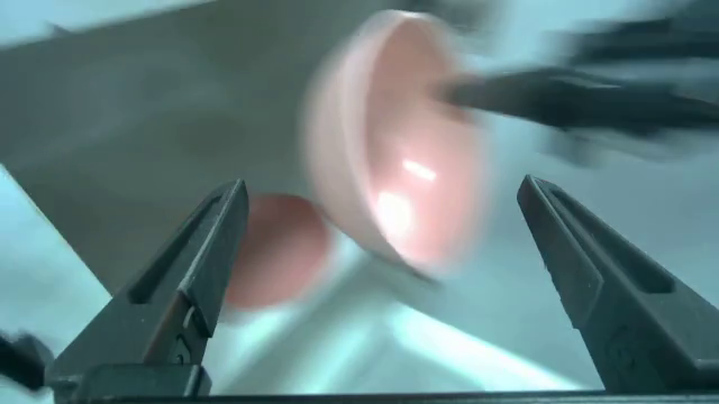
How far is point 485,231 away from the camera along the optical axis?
1.724ft

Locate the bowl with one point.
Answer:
(392, 168)

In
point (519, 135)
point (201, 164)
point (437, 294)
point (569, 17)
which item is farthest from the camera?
point (437, 294)

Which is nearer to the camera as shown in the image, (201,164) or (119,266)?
(119,266)

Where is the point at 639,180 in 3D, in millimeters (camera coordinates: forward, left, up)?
(382, -294, 28)

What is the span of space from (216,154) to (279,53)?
7.24 inches

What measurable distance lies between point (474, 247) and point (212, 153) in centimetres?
42.0

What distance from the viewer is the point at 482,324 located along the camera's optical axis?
2.122 ft

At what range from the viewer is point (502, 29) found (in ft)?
1.190

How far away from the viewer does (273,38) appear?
1.826 feet

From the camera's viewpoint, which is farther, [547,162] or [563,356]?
[563,356]

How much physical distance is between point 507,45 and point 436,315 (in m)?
0.497

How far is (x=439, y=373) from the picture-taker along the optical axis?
73.7 cm

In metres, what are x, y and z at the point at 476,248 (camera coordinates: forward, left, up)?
(0.553, -0.177, -0.063)

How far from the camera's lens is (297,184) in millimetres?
530

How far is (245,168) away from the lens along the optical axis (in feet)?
1.781

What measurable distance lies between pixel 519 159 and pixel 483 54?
0.130 m

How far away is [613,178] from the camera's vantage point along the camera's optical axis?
39.4 cm
